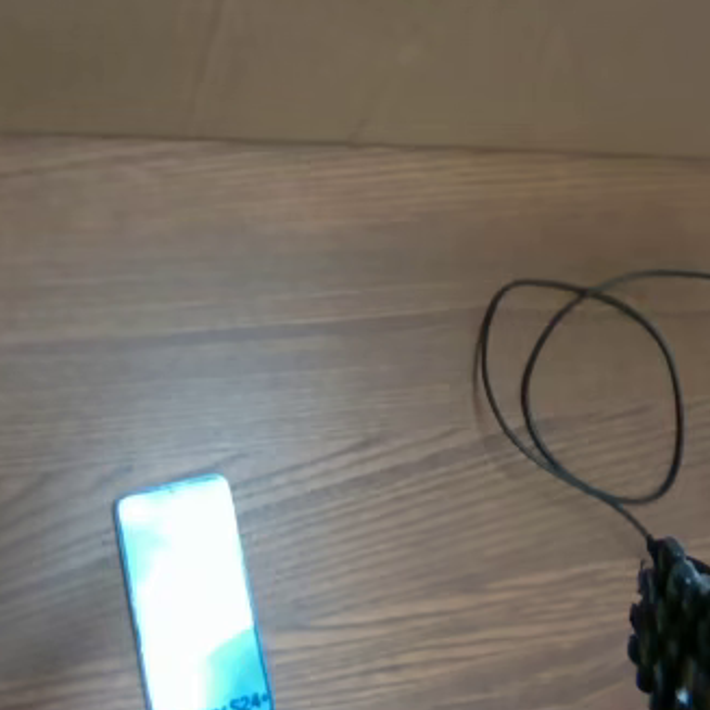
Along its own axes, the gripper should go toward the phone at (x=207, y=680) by 6.6 cm to the left and 31.6 cm down.
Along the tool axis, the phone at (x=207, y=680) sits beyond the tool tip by 22.9 cm.
